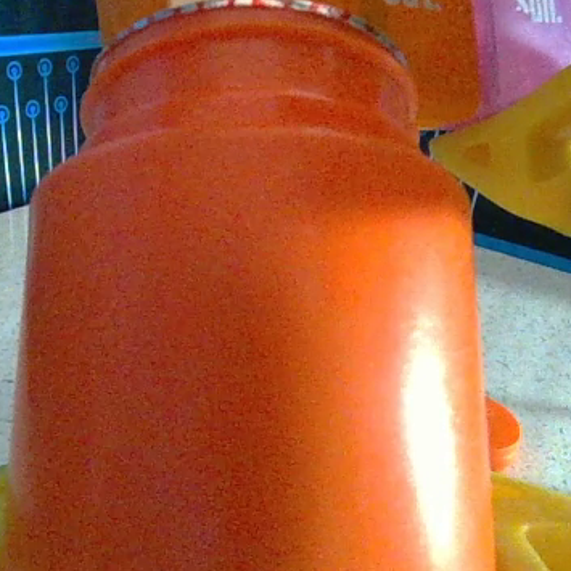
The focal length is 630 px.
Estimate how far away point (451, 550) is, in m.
0.054
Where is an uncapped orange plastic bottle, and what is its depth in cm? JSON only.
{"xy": [250, 346], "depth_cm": 5.2}
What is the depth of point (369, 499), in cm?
5.1
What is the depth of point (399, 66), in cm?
6.9
